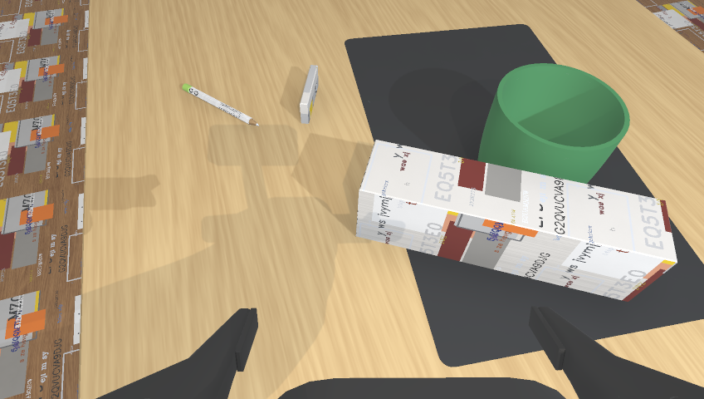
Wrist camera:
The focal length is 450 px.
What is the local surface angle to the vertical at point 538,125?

Roughly 6 degrees

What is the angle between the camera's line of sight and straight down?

Roughly 37 degrees

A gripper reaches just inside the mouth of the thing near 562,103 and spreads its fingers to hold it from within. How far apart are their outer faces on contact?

Roughly 10 centimetres

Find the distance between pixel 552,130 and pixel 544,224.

Roughly 15 centimetres

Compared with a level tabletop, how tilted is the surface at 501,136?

Roughly 89 degrees

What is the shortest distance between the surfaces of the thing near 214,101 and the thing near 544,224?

Roughly 14 centimetres

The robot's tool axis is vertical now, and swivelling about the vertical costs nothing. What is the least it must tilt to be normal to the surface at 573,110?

Roughly 88 degrees

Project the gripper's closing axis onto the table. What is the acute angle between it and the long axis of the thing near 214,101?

Roughly 33 degrees

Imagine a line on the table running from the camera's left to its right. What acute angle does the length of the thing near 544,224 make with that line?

Roughly 15 degrees

